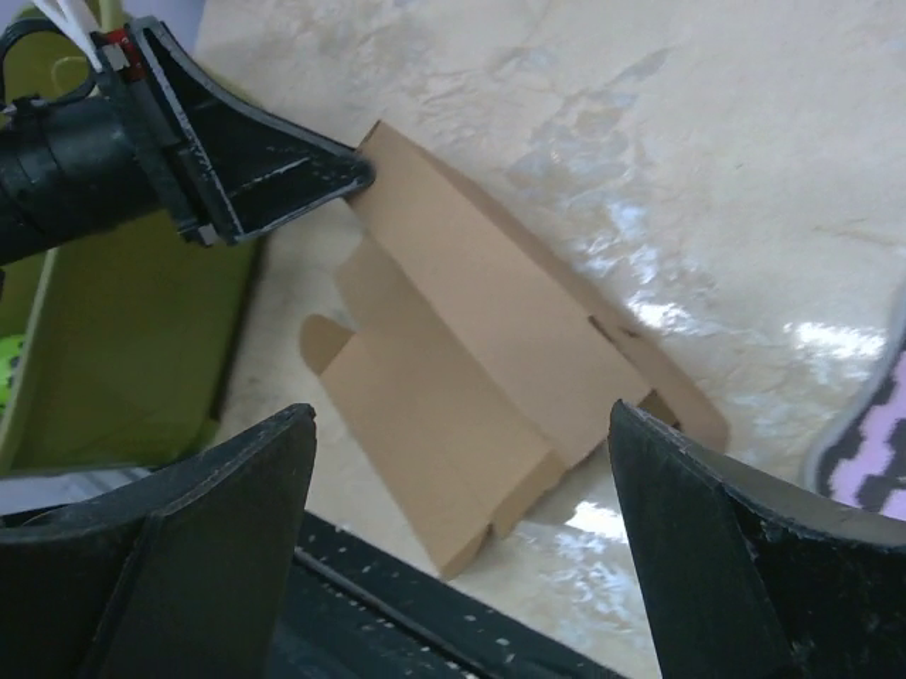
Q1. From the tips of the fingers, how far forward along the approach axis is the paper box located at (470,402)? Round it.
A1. Looks like 12 centimeters.

